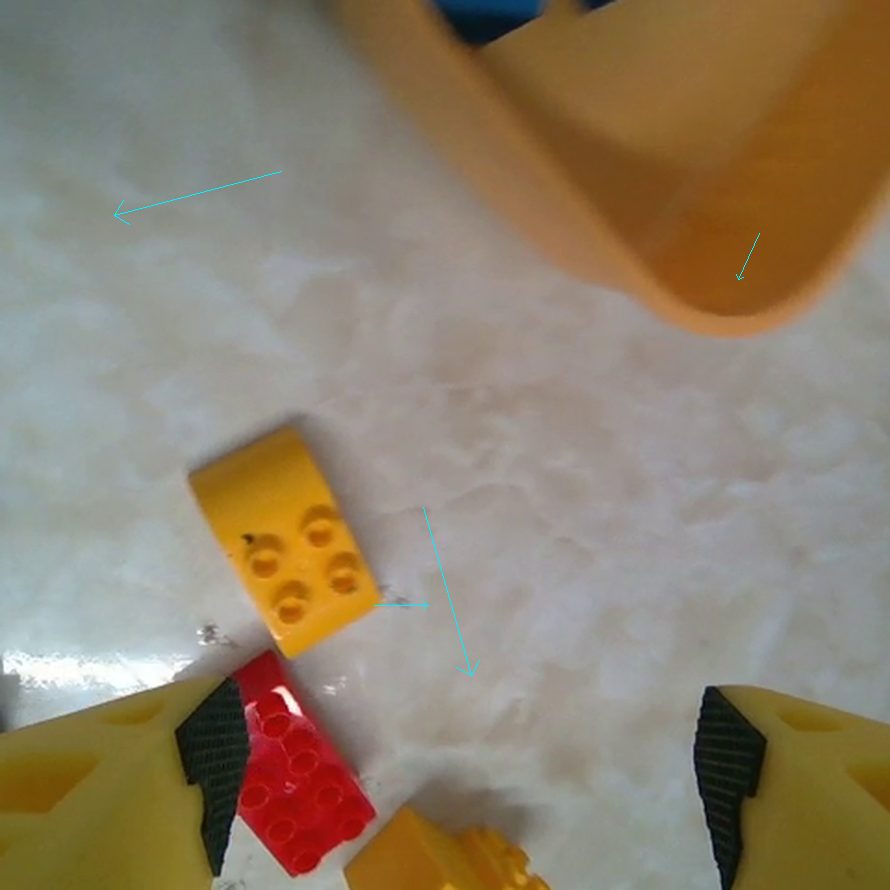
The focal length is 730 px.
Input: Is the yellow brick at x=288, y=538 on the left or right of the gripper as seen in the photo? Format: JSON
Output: {"answer": "left"}
